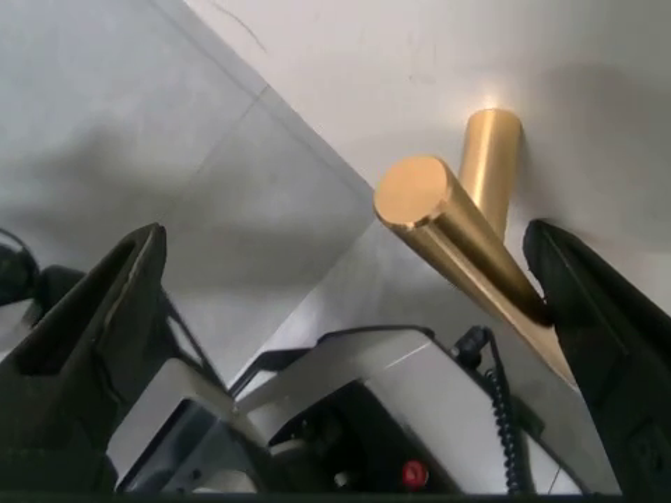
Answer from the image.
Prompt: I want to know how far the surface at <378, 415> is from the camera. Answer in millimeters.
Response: About 547mm.

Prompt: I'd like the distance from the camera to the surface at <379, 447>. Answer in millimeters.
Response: About 531mm.

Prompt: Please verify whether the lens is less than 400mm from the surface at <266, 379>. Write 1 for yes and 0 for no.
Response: 0

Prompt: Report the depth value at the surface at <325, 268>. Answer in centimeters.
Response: About 96.2cm.

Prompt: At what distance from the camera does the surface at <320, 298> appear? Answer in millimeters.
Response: About 992mm.

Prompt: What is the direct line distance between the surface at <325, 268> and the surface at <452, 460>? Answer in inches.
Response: About 20.6in.

